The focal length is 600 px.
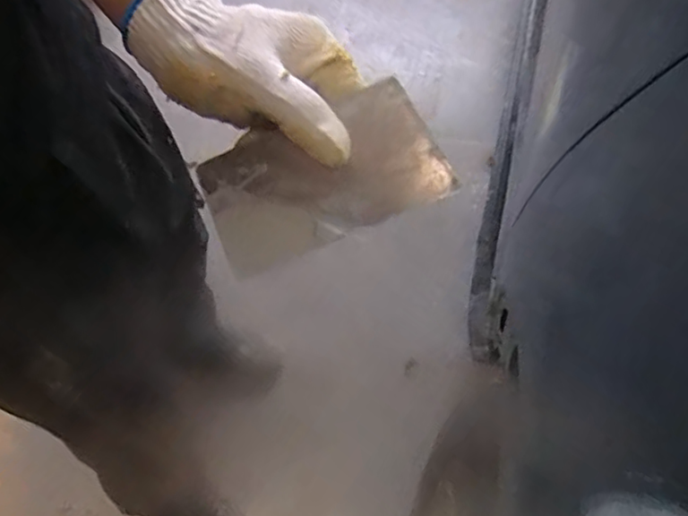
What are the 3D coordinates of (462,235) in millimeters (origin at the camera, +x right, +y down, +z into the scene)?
(283, -54, 1430)

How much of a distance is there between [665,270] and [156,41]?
36.2cm

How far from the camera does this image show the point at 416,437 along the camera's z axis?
1241 mm

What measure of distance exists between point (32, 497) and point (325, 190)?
1233mm

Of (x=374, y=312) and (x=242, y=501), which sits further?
(x=374, y=312)

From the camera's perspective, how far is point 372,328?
130.2 cm

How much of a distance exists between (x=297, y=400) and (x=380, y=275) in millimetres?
320

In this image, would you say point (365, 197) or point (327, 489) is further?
point (327, 489)

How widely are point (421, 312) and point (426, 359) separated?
3.99 inches

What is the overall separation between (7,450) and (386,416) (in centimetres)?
81.4

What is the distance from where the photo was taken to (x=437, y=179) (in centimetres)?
33.0

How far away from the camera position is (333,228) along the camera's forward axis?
1.110 feet

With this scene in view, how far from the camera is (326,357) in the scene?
1299mm

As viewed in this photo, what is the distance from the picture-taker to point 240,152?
1.173ft

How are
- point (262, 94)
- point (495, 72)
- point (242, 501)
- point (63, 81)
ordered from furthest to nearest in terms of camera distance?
point (495, 72) → point (242, 501) → point (63, 81) → point (262, 94)

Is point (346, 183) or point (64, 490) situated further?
point (64, 490)

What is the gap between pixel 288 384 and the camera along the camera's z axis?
4.188 ft

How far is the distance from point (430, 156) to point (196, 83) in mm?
136

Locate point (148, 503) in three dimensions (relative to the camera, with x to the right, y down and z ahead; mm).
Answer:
(-349, 439, 1070)

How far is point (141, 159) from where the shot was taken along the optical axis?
68.1 cm

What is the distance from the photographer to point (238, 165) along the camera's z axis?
1.156ft

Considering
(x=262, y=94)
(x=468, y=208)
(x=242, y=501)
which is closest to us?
(x=262, y=94)

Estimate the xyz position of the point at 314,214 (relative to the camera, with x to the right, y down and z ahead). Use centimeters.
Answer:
(-1.7, -2.5, 34.2)
